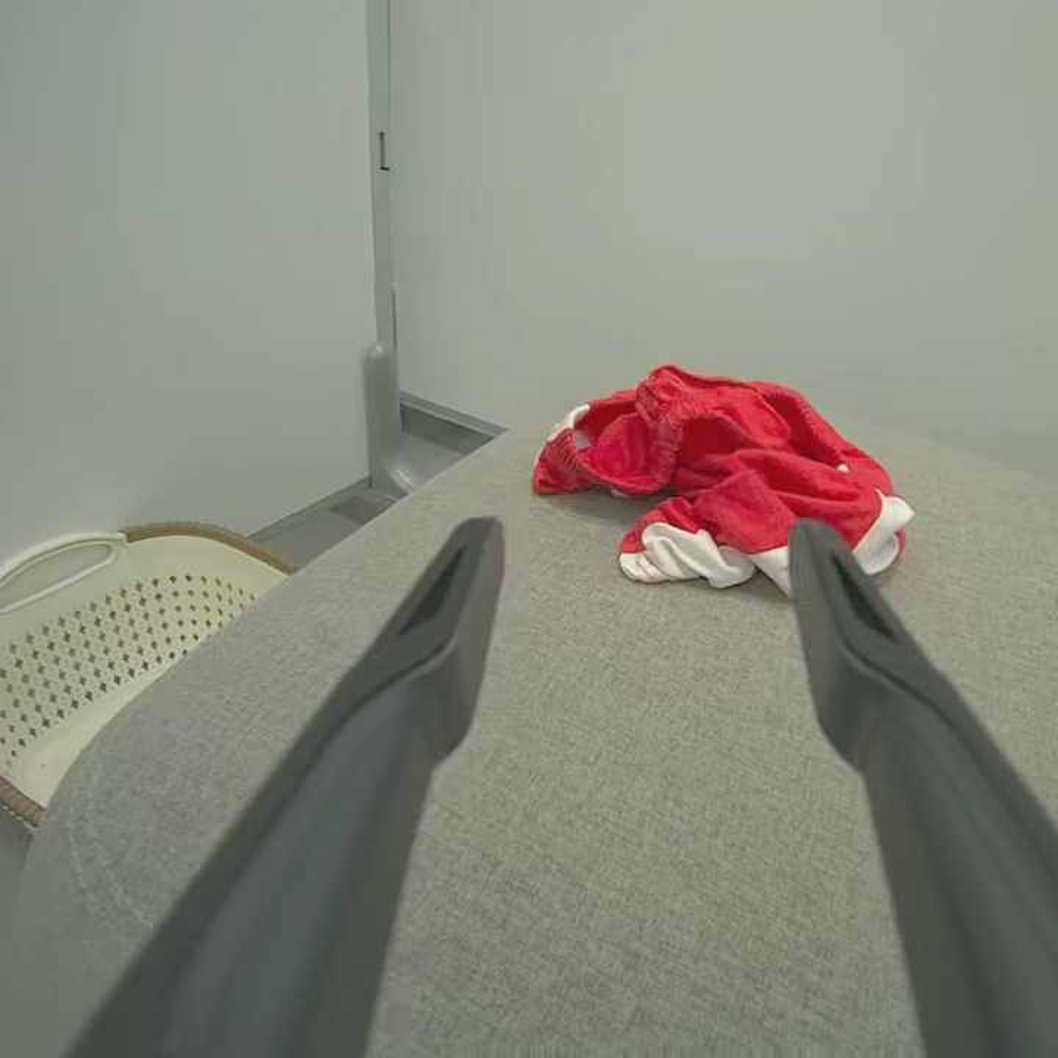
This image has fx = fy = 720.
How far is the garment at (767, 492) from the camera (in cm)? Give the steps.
Real size ≈ 17.8 cm
Opposite edges: (542, 452), (910, 519)
Apparent size = √((910 − 542)² + (519 − 452)²) = 374 px
Distance = focal length × real size / apparent size = 720 × 17.8 / 374 = 34.3 cm
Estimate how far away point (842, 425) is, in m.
0.51
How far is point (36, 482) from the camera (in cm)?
52.4
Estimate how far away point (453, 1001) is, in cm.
18.6
